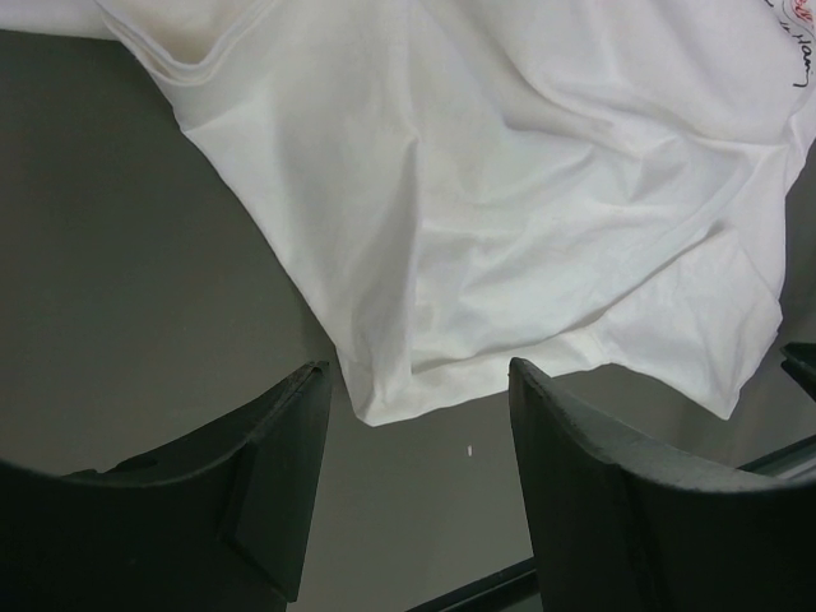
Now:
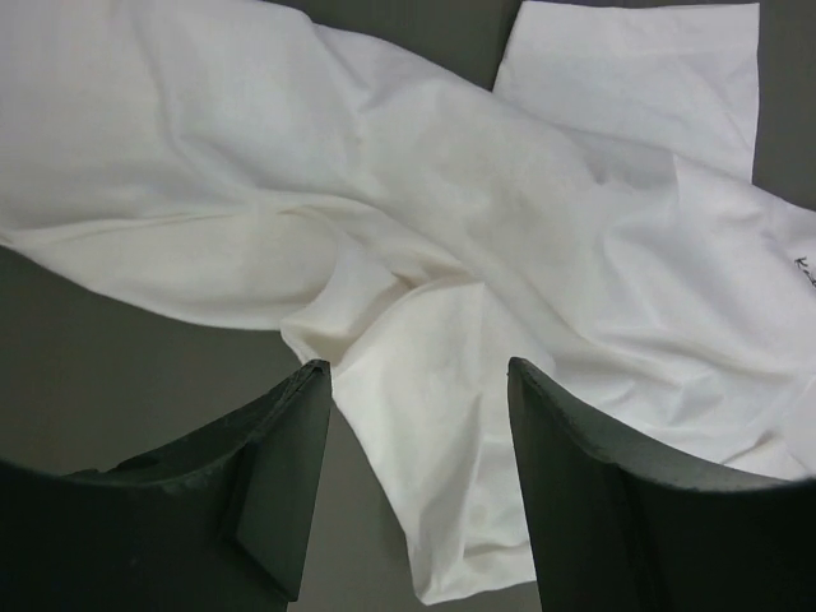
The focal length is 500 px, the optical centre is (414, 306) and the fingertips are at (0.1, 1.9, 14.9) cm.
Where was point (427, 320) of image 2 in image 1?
[335, 27]
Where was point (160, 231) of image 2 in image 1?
out of view
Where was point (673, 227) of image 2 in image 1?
out of view
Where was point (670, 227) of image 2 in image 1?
out of view
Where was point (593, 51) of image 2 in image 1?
out of view
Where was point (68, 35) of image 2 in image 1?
out of view
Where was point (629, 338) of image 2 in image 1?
[585, 94]
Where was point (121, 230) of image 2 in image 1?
out of view
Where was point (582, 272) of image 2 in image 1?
out of view
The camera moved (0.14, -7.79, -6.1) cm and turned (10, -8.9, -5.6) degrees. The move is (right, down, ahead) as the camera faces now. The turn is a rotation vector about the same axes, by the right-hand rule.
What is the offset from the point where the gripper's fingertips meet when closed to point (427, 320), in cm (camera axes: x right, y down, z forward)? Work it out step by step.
Same point in image 1: (335, 27)
Lens distortion: small
Without the rotation = (335, 27) rotated by (-10, 8.9, 5.6) degrees = (438, 132)
Shift in y = 132 − 320 = -188 px
Pixels from centre = 132 − 306 = -174 px
Depth = (focal length × move down − pixels from centre × move ahead) ÷ shift = (500 × (-7.79) − (-174) × (-6.1)) ÷ (-188) = (-3895 − 1061.4) ÷ (-188) = -4956.4 ÷ (-188) = 26.4 cm
Right of the camera = (x − centre x) × depth ÷ focal length = (427 − 414) × 26.4 ÷ 500 = 0.7 cm
Down from the camera = (y − centre y) × depth ÷ focal length = (320 − 306) × 26.4 ÷ 500 = 0.7 cm
From the fingertips = (right, down, depth) − fingertips = (0.7, 0.7, 26.4) − (0.1, 1.9, 14.9) = (0.6, -1.2, 11.5) cm
Would closing now pinch that exact spot? no
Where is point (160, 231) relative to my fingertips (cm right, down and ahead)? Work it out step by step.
Same point in image 1: out of view, so can't triangulate
Estimated depth ≈ 24.4 cm
Right of the camera ≈ -12.6 cm
Down from the camera ≈ -3.7 cm
From the fingertips = (right, down, depth) − fingertips = (-12.6, -3.7, 24.4) − (0.1, 1.9, 14.9) = (-12.7, -5.6, 9.5) cm
Would closing now pinch that exact spot? no
